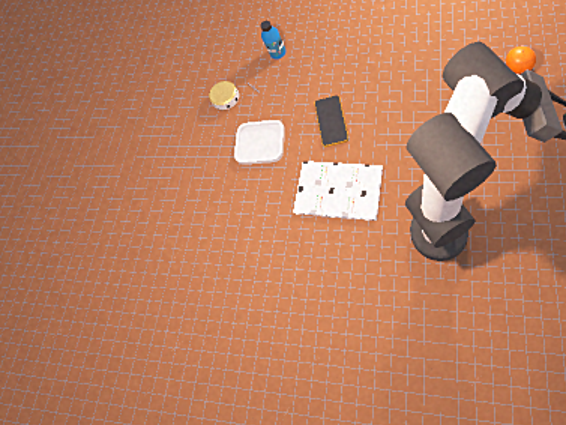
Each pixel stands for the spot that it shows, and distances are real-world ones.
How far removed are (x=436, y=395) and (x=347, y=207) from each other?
1.460ft

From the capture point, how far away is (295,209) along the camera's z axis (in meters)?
1.206

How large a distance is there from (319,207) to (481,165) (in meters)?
0.544

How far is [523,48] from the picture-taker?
3.655 feet

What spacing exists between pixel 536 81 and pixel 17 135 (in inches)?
60.55

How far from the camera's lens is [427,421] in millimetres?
979

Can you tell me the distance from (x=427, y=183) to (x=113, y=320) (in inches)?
34.07

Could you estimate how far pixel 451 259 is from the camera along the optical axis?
41.68 inches

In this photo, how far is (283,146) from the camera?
1283 millimetres

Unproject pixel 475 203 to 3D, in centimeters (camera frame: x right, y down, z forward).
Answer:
(45.3, -2.2, 108.9)

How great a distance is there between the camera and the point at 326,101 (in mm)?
1292

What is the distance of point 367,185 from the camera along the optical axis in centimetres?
117.1

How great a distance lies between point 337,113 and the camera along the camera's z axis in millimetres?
1269

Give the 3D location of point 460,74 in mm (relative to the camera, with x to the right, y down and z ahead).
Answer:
(317, -246, 803)

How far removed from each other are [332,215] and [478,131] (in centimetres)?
49.6

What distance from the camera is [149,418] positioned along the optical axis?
3.762ft

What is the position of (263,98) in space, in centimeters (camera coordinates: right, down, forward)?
(-5.4, -33.7, 136.7)
